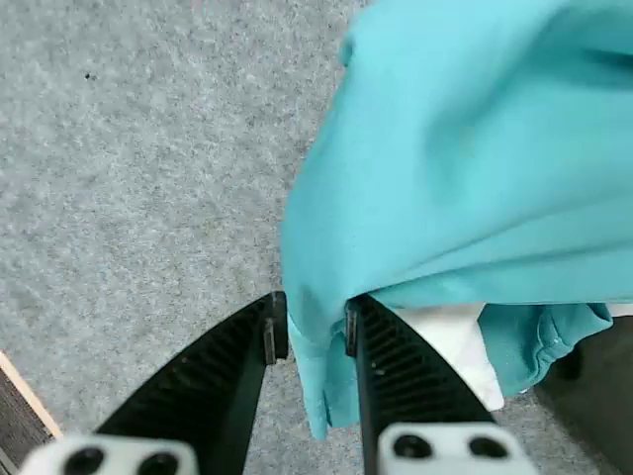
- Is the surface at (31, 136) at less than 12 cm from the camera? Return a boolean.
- False
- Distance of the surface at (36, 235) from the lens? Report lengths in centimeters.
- Around 21.1 cm
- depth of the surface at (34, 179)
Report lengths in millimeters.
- Around 207 mm
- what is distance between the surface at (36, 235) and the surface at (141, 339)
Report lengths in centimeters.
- Around 6.9 cm
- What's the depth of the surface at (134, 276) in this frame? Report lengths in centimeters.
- Around 21.1 cm
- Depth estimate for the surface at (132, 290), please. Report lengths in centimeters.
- Around 21.2 cm
